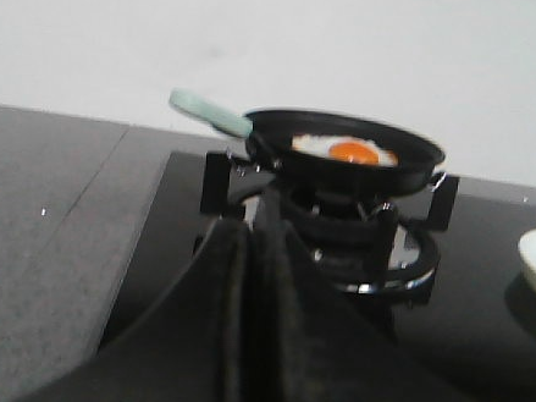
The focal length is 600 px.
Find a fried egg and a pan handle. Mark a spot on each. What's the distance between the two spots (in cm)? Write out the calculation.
Fried egg: at (343, 149), depth ≈ 47.8 cm
Pan handle: at (210, 114), depth ≈ 38.6 cm
Difference across the image ≈ 10.3 cm
Depth difference = 47.8 − 38.6 = 9.2 cm
Straight-line distance = √(difference across the image² + depth difference²) = √(10.3² + 9.2²) = 13.8 cm
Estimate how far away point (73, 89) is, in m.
0.739
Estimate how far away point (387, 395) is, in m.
0.061
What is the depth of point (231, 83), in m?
0.741
